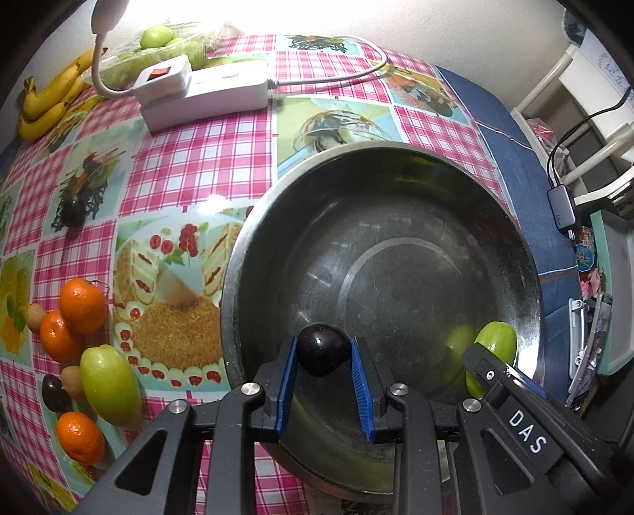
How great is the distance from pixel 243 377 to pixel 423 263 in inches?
5.29

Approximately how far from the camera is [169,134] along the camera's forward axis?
0.491 feet

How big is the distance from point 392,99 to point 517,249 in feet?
0.64

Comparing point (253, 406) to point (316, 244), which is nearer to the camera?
point (253, 406)

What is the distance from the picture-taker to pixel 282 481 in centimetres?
11.0

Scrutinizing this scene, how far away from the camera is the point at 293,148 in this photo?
0.536 ft

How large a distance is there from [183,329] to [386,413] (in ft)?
0.38

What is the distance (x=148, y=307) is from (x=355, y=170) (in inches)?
6.08

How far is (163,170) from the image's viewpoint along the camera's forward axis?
0.466ft

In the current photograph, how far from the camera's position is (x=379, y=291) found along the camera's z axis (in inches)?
5.88

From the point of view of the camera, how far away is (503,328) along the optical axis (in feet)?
0.42

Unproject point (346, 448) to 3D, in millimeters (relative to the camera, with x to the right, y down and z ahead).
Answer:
(15, 98, 116)

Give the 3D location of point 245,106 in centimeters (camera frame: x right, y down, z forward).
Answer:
(-6.4, -14.4, 15.9)

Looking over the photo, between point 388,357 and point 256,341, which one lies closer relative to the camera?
point 256,341

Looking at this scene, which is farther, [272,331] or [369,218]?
[369,218]

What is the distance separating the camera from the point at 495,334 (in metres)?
0.13

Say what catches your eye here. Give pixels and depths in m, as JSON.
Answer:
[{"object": "checked bench", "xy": [198, 159], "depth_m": 0.149}]

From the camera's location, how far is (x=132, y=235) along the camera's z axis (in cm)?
12.8
